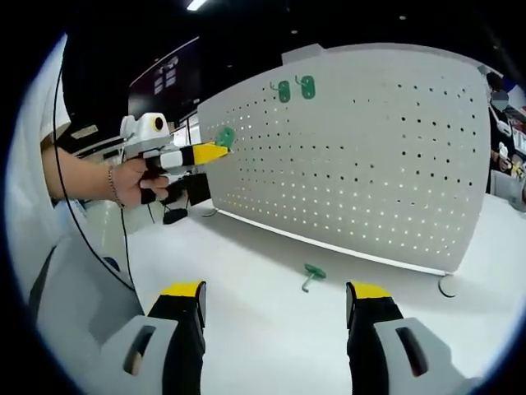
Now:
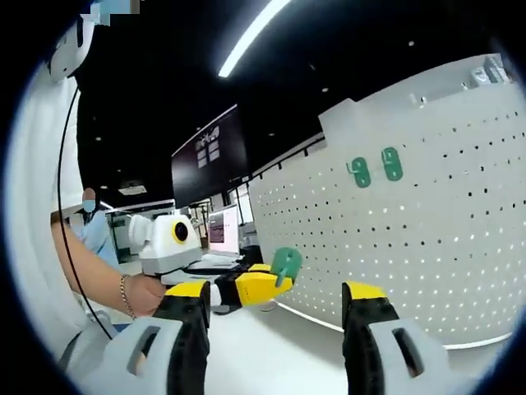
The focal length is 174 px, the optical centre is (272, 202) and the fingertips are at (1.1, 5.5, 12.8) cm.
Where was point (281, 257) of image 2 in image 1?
[221, 134]
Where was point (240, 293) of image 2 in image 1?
[195, 154]
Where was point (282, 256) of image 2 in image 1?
[222, 133]
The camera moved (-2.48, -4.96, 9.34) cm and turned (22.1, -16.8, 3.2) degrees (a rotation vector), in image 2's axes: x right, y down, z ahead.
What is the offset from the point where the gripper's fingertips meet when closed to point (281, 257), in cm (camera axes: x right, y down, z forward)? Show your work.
Match in image 1: (221, 134)
Lens distortion: too large to triangulate
Estimated depth ≈ 15.0 cm
Right of the camera ≈ 0.7 cm
Down from the camera ≈ 5.0 cm
Offset = (right, down, depth) - fingertips = (0.7, 5.0, 15.0) - (1.1, 5.5, 12.8) = (-0.4, -0.5, 2.2) cm
Is that point where the fingertips would close? no
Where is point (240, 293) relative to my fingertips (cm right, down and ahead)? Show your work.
Match in image 1: (195, 154)
Lens distortion: too large to triangulate
Estimated depth ≈ 13.3 cm
Right of the camera ≈ -2.8 cm
Down from the camera ≈ 7.8 cm
Offset = (right, down, depth) - fingertips = (-2.8, 7.8, 13.3) - (1.1, 5.5, 12.8) = (-3.9, 2.3, 0.5) cm
Is that point where the fingertips would close? no
